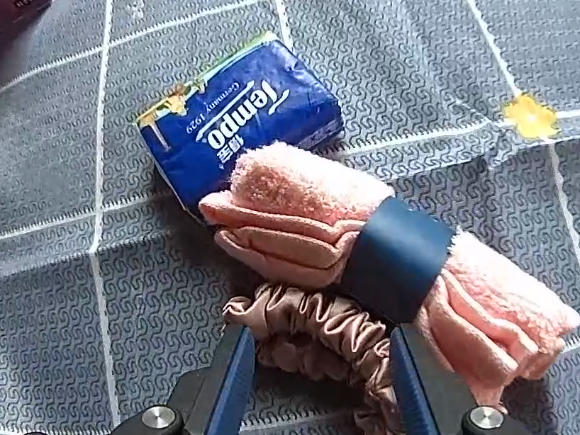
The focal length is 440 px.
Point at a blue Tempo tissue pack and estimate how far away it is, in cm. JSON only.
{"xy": [239, 127], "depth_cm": 16.0}
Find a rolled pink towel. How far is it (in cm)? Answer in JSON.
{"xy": [388, 262], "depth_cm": 12.6}
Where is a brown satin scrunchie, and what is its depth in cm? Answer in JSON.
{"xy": [324, 333], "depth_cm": 12.6}
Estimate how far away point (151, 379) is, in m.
0.16
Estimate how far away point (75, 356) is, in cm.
16.2
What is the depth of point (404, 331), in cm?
10.9
